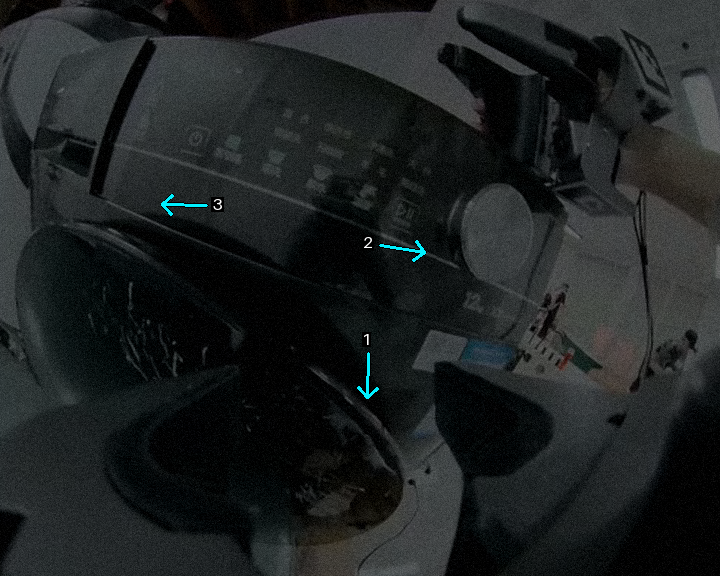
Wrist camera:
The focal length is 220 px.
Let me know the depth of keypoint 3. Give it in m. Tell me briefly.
Roughly 0.103 metres.
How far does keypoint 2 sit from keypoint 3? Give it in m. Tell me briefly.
About 0.175 metres.
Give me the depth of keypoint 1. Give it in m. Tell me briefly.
Estimated at 0.171 metres.
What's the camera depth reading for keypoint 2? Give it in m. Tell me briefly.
Maybe 0.141 metres.
